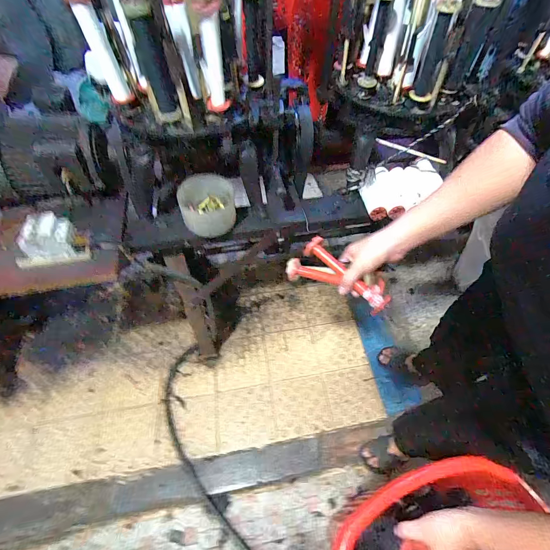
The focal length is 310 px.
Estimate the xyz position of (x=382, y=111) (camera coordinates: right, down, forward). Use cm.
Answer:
(23.3, -35.3, 63.8)

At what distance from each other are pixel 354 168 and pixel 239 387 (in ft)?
2.77

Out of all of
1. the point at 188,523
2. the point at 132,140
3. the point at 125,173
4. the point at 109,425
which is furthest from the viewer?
the point at 109,425

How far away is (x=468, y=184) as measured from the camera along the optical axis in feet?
1.23

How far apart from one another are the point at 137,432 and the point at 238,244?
753mm

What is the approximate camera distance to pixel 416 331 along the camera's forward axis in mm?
1246

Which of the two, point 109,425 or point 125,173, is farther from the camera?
point 109,425

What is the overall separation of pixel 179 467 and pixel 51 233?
0.81m

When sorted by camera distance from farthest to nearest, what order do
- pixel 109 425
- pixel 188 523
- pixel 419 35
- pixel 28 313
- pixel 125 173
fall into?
pixel 28 313 > pixel 109 425 > pixel 188 523 > pixel 125 173 > pixel 419 35

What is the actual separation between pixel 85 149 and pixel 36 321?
89.1 centimetres

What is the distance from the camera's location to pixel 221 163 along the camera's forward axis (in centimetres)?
65.1

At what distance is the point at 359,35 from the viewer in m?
0.65

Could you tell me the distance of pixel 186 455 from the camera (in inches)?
40.34

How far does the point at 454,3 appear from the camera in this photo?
47.8 cm

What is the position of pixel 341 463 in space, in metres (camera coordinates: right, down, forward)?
(0.224, 0.619, 1.012)

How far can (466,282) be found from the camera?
1.29 m

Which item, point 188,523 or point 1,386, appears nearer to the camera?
point 188,523

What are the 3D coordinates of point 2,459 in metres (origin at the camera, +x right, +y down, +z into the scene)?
(-0.838, 0.569, 1.010)

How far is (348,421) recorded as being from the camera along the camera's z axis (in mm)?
1078

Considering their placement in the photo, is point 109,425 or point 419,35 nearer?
point 419,35

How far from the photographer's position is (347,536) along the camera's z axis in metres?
0.54

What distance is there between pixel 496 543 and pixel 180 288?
2.496 ft

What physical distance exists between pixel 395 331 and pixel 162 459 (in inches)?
37.82
